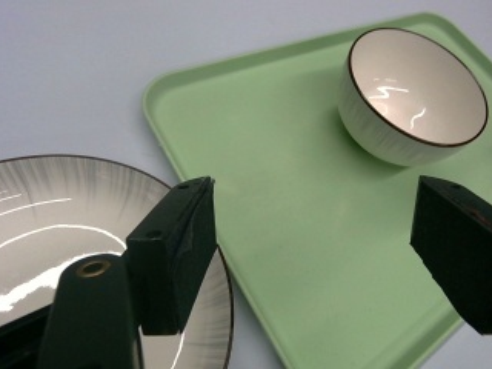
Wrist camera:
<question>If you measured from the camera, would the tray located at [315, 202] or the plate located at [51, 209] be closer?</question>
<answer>The plate</answer>
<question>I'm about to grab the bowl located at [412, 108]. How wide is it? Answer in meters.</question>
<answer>0.111m</answer>
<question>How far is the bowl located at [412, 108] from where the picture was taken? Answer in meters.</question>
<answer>0.292m</answer>
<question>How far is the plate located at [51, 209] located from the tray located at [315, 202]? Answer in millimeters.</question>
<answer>169mm</answer>
